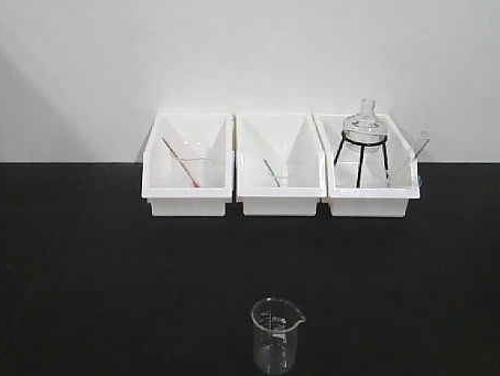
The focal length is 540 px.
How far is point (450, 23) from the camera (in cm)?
104.8
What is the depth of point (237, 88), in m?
1.089
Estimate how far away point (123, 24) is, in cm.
103.3
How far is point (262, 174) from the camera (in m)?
1.093
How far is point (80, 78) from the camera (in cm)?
107.1
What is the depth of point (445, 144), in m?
1.145
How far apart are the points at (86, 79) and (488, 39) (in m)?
0.793
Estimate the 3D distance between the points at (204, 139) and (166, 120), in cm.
8.6
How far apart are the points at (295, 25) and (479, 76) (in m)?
0.388
